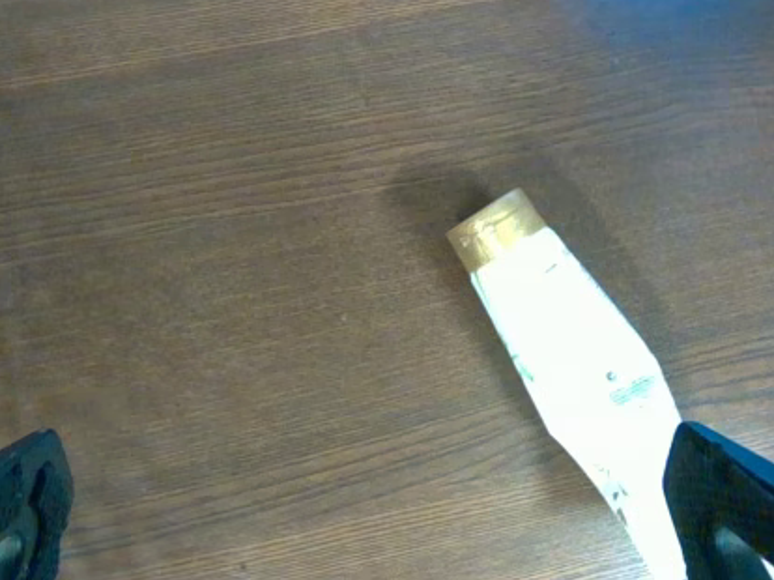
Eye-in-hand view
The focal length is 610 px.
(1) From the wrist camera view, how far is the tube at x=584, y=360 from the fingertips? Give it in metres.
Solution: 0.238
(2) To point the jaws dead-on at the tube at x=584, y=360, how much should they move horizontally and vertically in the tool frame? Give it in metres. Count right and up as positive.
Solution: [0.107, -0.114]
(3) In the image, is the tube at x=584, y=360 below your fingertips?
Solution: no
